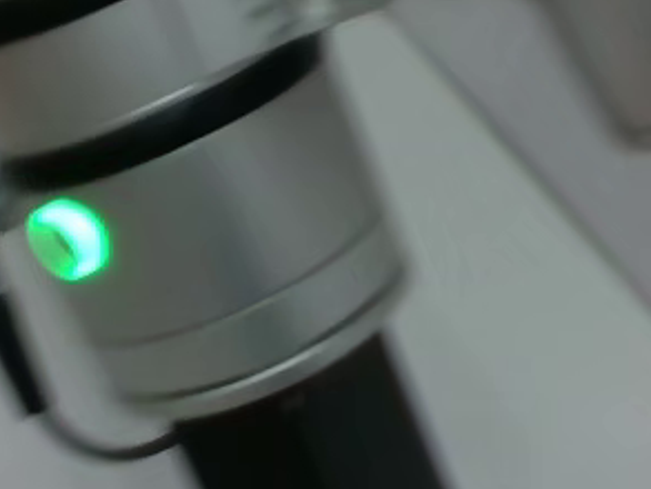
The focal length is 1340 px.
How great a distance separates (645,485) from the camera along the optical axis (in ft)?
1.733

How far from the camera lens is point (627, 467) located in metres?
0.534

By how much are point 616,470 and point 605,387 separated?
4.7cm

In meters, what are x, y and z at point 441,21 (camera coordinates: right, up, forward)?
(0.062, 0.119, 0.718)

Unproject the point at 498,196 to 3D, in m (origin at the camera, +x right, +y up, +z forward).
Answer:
(0.086, 0.024, 0.665)

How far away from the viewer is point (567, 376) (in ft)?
1.879

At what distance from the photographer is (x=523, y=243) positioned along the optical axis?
25.21 inches

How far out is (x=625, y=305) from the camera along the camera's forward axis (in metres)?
0.611

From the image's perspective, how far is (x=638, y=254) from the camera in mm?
600

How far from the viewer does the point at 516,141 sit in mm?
677

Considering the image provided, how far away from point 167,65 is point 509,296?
40.2 cm

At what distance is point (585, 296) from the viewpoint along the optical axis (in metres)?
0.615

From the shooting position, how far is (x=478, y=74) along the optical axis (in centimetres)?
69.3

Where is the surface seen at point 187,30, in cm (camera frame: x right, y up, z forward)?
(-2.3, 3.6, 22.4)

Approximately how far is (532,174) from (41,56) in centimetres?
46.9

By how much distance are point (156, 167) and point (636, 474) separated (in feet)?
1.153

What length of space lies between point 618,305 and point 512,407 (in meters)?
0.089
